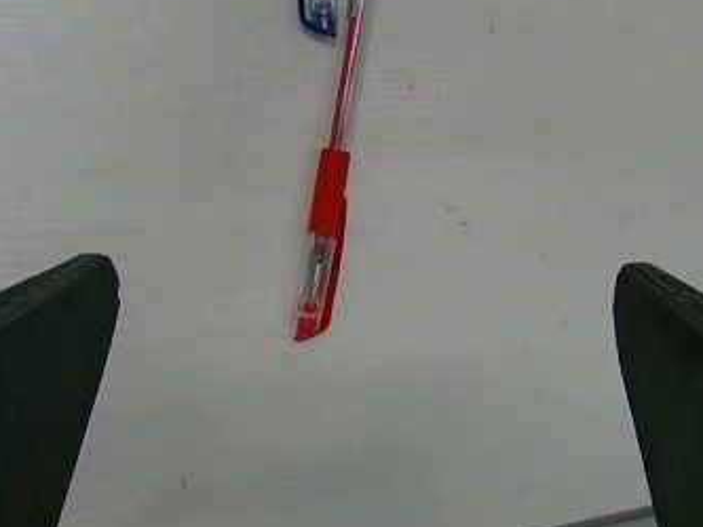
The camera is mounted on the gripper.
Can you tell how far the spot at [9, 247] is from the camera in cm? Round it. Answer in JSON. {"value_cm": 26}
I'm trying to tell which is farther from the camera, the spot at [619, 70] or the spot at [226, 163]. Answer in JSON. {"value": "spot at [619, 70]"}
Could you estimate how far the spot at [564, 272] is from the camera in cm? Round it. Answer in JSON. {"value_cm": 32}
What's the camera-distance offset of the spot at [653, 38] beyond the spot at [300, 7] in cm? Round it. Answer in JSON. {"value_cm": 5}
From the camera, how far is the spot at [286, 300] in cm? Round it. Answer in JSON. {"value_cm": 28}
